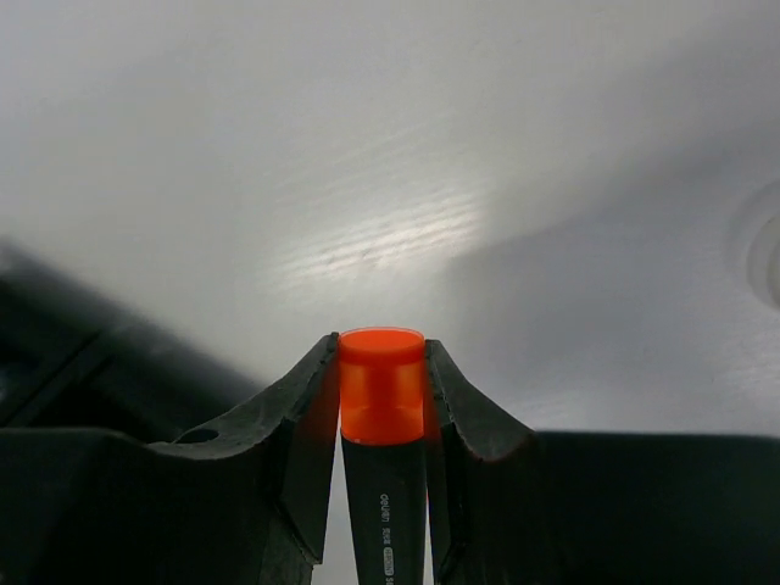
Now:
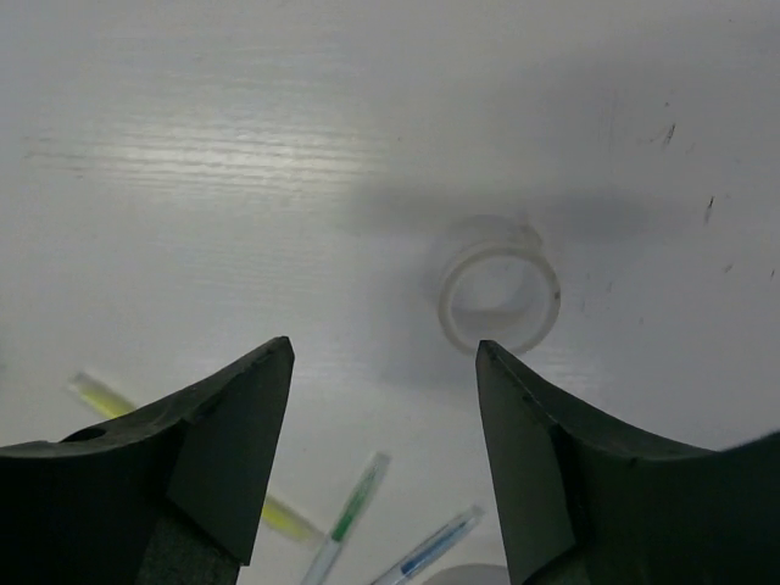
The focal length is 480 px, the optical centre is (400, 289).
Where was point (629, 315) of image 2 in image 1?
out of view
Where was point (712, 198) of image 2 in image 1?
out of view
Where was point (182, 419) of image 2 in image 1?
on the gripper
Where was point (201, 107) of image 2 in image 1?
[461, 176]
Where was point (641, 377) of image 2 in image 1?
out of view
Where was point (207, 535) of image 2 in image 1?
on the gripper
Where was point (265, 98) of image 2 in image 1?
[517, 147]
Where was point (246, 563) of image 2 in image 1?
on the gripper
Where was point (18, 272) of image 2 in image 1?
hidden
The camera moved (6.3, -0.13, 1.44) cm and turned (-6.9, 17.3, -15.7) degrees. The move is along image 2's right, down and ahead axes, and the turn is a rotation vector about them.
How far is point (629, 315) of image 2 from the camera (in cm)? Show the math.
Same point in image 1: out of view, so can't triangulate
Estimated depth ≈ 21.7 cm
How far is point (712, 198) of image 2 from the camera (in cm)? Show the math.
Same point in image 1: out of view, so can't triangulate
Estimated depth ≈ 20.1 cm
